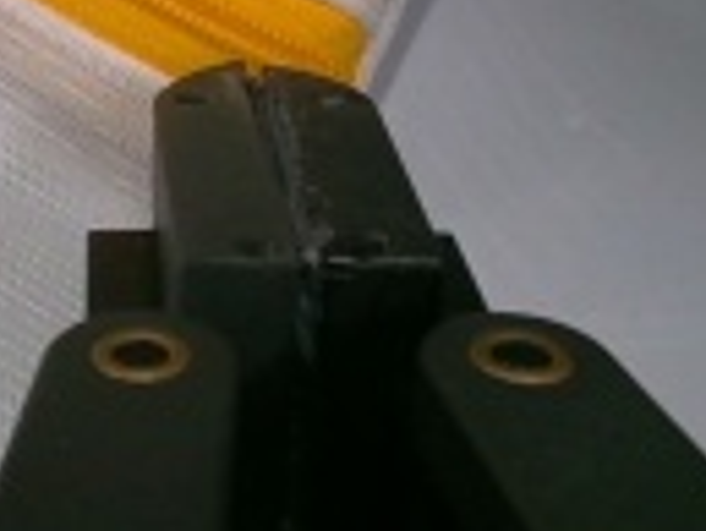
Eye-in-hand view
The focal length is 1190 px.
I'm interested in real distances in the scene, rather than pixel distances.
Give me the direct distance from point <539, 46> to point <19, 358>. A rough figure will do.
0.07 m
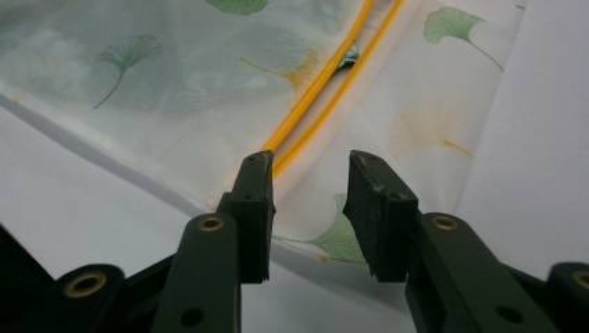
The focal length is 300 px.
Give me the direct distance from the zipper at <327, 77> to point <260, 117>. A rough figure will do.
0.05 m
